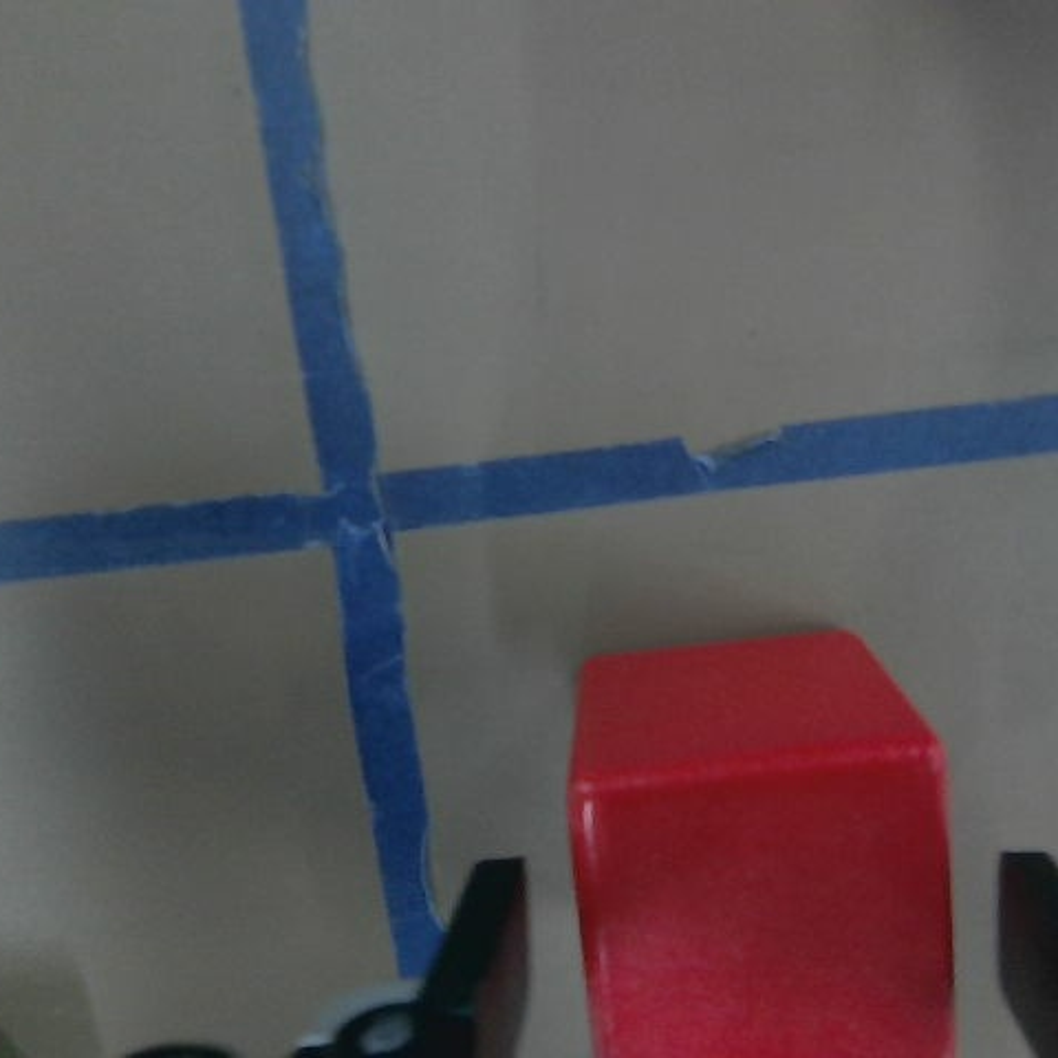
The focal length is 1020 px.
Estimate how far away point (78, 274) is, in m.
0.158
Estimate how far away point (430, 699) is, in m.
0.176
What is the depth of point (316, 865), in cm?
18.1
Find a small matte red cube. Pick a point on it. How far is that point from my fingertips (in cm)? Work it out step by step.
Where the fingertips would meet: at (757, 899), depth: about 16.0 cm
Small matte red cube: at (757, 783), depth: about 13.0 cm
Ahead = object depth - fingertip depth = 13.0 - 16.0 = -3.0 cm
Right of the fingertips: about -0.2 cm
Down from the fingertips: about -2.6 cm
Distance = sqrt(ahead^2 + right^2 + down^2) = sqrt((-3.0)^2 + (-0.2)^2 + (-2.6)^2) = 4.0 cm
